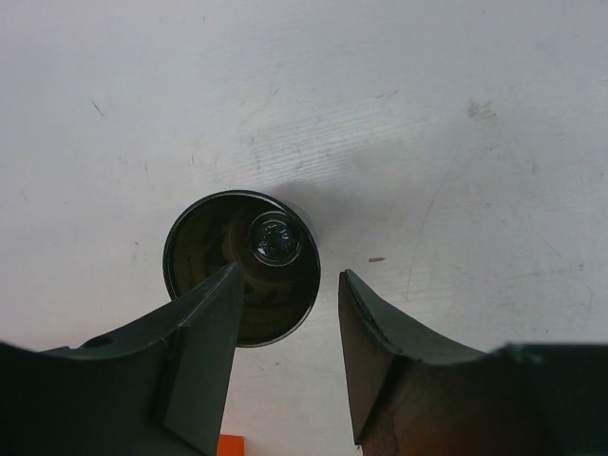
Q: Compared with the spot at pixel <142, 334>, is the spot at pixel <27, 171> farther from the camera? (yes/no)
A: Yes.
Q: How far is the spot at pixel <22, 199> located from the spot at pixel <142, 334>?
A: Roughly 335 millimeters.
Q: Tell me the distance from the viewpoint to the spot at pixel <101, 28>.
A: Roughly 292 millimeters.
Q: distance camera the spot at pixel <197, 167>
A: Roughly 300 millimeters.
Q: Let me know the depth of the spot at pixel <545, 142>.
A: Roughly 258 millimeters.
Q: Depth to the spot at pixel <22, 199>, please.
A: Roughly 329 millimeters.
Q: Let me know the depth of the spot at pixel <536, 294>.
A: Roughly 277 millimeters.
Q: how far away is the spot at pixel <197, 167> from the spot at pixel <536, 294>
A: Roughly 279 millimeters.
